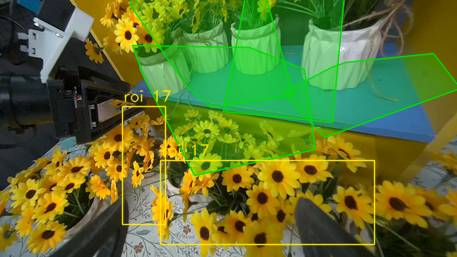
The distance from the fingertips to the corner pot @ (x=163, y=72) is 10.8 in.
